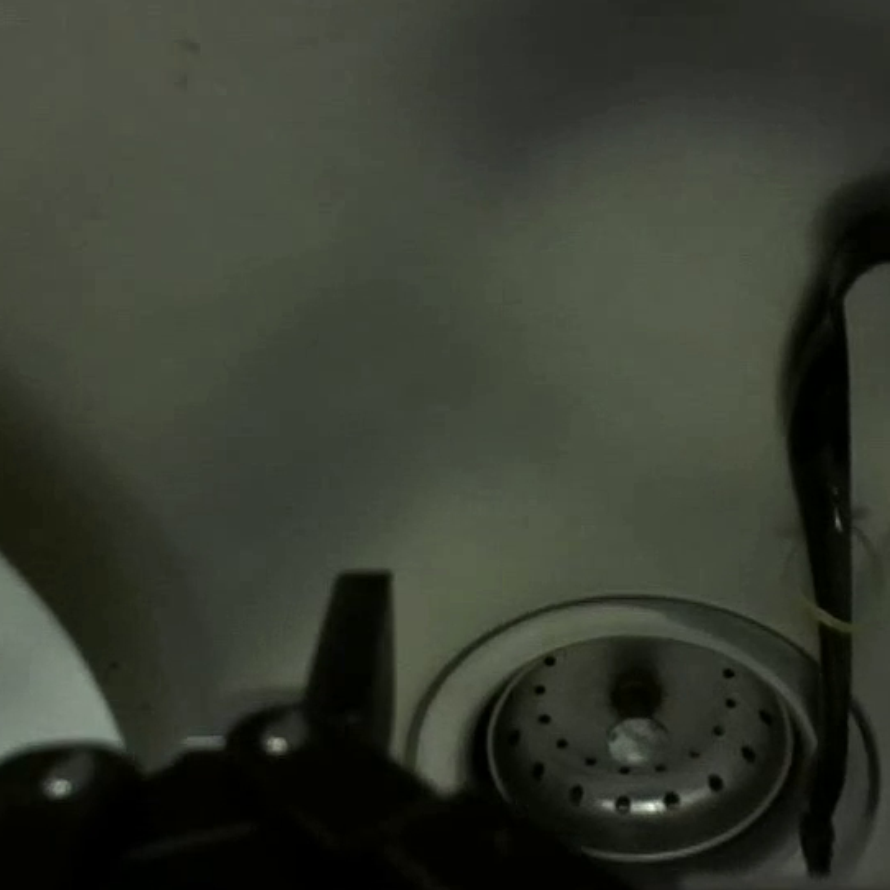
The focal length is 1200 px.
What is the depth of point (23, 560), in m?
0.283
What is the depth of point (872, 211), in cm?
22.1
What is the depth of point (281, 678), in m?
0.295
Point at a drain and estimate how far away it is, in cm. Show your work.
Pixel: (641, 744)
Edge pixels: (488, 748), (795, 748)
Span in the image = 795 - 488 = 307 px
Real span ≈ 7.7 cm
Depth = focal length × real span / span in the image = 1200 × 7.7 / 307 = 30.1 cm
